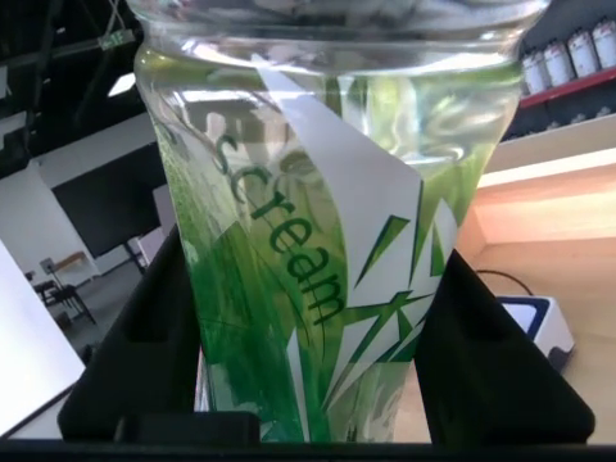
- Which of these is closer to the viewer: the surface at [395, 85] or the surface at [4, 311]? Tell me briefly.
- The surface at [395, 85] is nearer.
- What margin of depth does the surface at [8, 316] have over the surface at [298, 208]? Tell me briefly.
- I'd say 330.1 cm.
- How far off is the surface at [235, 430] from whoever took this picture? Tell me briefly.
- About 6.0 cm from the camera.
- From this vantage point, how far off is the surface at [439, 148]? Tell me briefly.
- The surface at [439, 148] sits about 7.2 cm away.
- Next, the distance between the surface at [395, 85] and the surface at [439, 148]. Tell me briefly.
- Best guess: 1.3 cm.
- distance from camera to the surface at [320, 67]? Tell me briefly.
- About 6.4 cm from the camera.
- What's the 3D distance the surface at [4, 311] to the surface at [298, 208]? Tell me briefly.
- The distance is about 423.3 cm.
